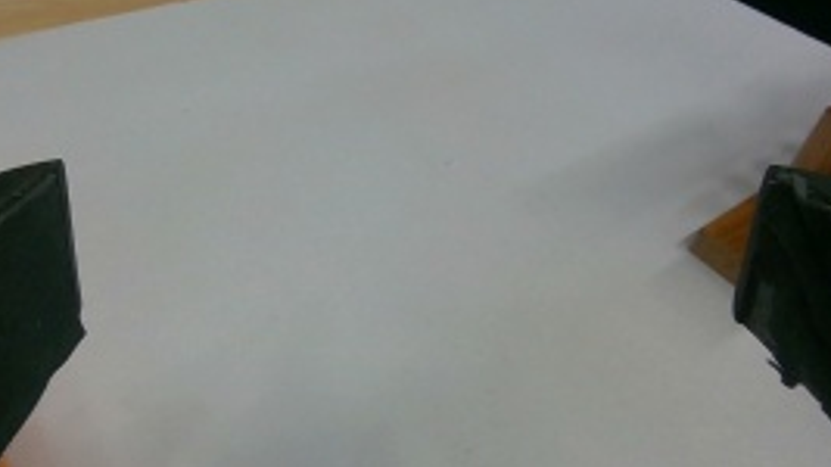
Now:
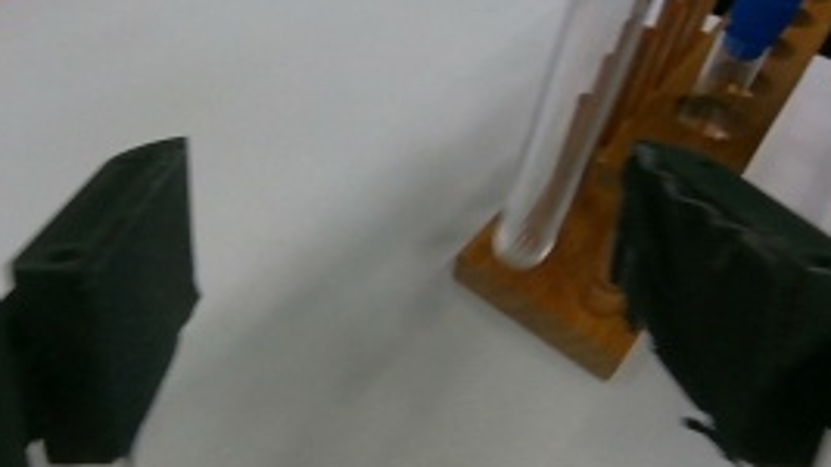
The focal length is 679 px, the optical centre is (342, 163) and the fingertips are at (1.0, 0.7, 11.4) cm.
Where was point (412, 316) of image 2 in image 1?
[644, 282]
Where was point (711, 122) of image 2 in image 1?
out of view
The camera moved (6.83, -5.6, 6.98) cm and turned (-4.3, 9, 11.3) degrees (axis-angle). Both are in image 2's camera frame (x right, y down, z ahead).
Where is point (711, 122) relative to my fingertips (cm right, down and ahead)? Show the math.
In image 1: out of view, so can't triangulate
Depth ~ 21.2 cm
Right of the camera = (x - centre x) * depth / focal length = (711 - 342) * 21.2 / 679 = 11.5 cm
Down from the camera = (y - centre y) * depth / focal length = (122 - 163) * 21.2 / 679 = -1.3 cm
From the fingertips = (right, down, depth) - fingertips = (11.5, -1.3, 21.2) - (1.0, 0.7, 11.4) = (10.5, -2.0, 9.8) cm
Between the fingers? no
